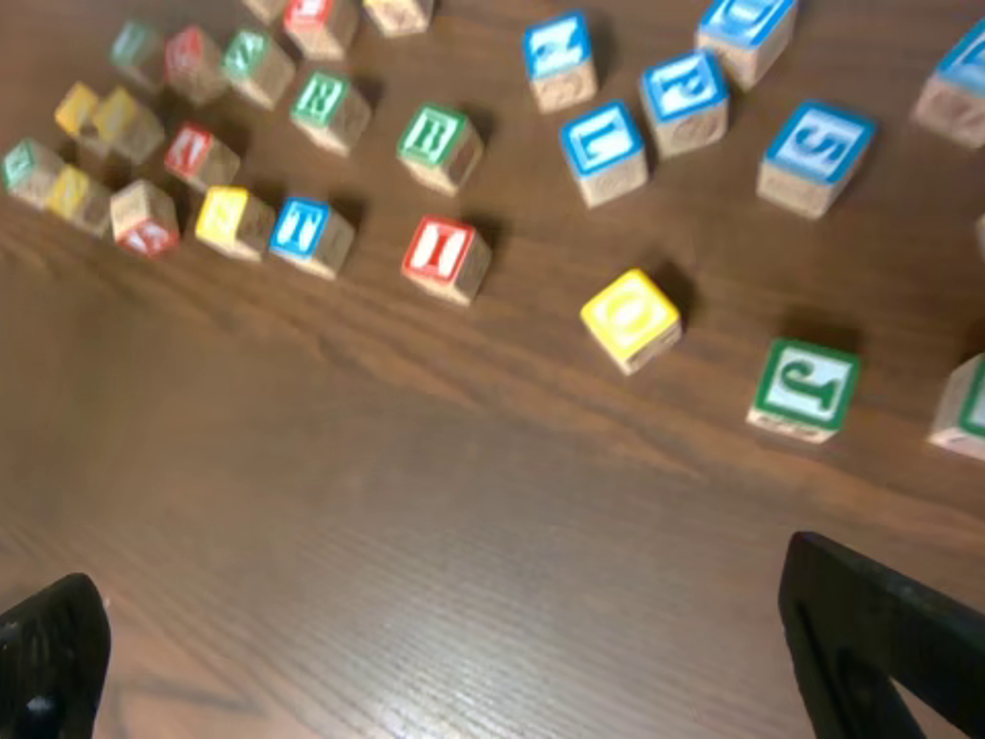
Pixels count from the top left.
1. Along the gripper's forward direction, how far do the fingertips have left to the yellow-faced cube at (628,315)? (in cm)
19.2
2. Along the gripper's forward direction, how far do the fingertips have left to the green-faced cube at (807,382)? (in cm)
15.2
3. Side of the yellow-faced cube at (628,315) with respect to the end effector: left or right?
right
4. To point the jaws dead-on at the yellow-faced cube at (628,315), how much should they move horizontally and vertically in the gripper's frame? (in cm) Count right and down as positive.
(8.6, 2.5)
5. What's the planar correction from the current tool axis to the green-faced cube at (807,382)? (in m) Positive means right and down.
(0.144, 0.037)
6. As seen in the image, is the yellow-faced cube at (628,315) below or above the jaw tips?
above
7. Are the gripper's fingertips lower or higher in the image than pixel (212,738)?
higher
